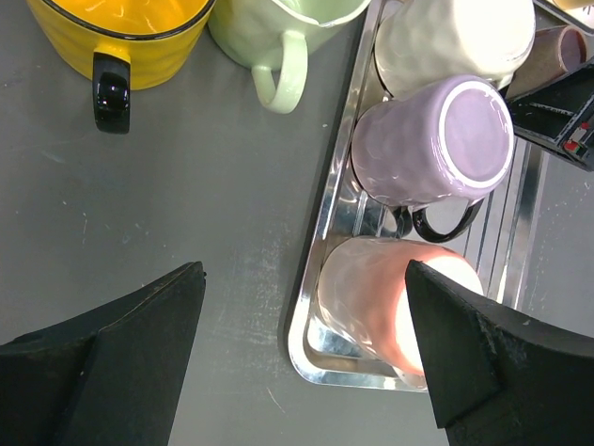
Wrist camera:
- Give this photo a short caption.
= Colourful mugs and a metal tray
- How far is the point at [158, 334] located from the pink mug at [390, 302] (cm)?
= 14.4
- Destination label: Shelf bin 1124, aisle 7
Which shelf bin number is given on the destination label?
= Bin 1124
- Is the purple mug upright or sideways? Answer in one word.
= Sideways
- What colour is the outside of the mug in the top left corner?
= Yellow with black trim
